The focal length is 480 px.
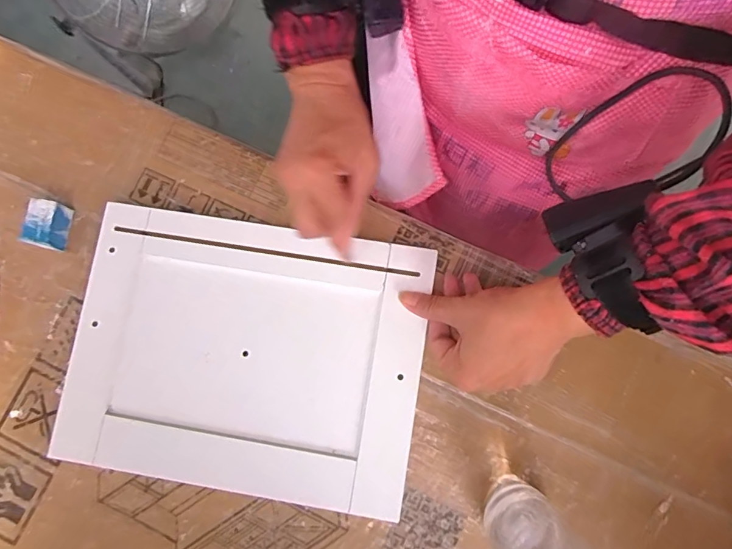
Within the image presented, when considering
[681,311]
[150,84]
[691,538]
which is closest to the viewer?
[681,311]

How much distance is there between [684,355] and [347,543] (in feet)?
1.01

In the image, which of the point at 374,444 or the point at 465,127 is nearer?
the point at 374,444

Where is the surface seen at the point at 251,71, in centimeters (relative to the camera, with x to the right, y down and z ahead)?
(-32.4, -57.6, 134.8)

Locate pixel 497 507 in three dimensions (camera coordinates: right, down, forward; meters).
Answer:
(0.099, 0.174, 0.355)

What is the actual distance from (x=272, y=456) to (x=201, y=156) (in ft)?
0.88

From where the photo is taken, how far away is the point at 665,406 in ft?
1.24

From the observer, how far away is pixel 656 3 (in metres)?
0.25

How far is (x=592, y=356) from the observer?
385 mm

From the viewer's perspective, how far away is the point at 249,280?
0.40 m

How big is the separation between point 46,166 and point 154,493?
30.9 cm

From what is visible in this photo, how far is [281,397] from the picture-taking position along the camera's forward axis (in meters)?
0.39

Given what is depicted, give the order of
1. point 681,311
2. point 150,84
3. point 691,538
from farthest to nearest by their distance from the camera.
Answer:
point 150,84 → point 691,538 → point 681,311

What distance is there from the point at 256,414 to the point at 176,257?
15.0cm

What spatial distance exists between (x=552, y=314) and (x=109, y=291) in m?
0.35

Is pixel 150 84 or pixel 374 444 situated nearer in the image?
pixel 374 444

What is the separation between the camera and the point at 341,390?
388mm

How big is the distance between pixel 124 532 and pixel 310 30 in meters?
0.41

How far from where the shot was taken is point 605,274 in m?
0.28

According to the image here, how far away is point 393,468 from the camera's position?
0.37 meters

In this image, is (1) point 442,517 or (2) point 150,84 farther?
(2) point 150,84

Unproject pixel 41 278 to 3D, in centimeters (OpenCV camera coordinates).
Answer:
(-28.7, 0.3, 41.9)

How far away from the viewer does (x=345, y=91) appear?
0.35 m
